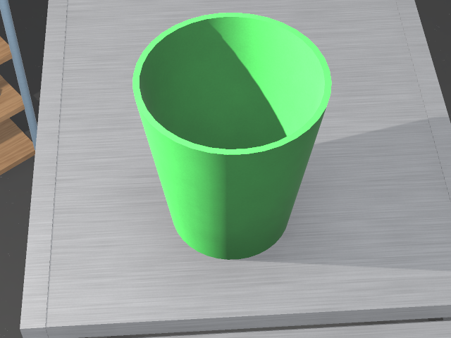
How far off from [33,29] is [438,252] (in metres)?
2.42

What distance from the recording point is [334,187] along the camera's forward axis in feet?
1.65

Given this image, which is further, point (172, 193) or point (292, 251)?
point (292, 251)

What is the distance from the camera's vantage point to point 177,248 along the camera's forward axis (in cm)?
47.8

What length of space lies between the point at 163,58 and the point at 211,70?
0.03 m

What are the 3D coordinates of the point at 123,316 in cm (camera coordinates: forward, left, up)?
(45.3, 5.0, -7.3)

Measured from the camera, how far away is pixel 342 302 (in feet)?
1.50

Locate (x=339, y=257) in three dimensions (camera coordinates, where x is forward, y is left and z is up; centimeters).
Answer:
(47.5, -5.9, -4.6)

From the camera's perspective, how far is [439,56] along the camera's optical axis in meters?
2.68

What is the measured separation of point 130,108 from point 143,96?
0.398ft

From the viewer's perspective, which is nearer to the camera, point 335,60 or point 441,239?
point 441,239

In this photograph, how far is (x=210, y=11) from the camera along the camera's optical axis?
23.42 inches

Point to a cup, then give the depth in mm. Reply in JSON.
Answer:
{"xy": [231, 108], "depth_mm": 481}

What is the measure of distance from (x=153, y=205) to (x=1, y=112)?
1.86 meters

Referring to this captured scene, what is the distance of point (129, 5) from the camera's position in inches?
23.56

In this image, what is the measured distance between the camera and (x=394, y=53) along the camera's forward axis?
571 millimetres

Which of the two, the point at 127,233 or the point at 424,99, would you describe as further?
the point at 424,99

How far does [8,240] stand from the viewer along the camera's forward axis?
7.432 ft
